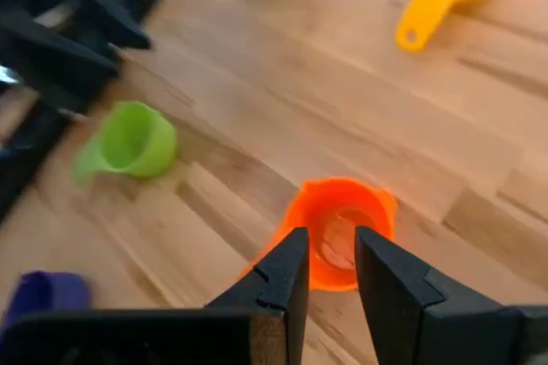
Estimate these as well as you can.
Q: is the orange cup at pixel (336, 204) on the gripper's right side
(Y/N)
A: Y
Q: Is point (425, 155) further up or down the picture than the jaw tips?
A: Up
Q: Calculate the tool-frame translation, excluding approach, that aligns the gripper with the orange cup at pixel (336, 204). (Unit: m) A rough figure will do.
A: 0.02 m right; 0.06 m down
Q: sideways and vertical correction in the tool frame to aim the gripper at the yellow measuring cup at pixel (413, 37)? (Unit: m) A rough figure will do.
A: 0.09 m right; 0.08 m up
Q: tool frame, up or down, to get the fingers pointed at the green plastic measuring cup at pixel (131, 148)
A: Down
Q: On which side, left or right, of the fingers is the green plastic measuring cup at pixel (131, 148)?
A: Left
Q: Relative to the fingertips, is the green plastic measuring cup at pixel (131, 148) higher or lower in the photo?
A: Higher
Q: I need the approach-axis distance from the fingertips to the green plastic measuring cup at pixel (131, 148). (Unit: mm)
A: 283 mm
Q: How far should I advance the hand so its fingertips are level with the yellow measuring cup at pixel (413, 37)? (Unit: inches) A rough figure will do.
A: 9 in
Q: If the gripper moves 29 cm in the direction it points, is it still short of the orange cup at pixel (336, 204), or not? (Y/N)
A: N
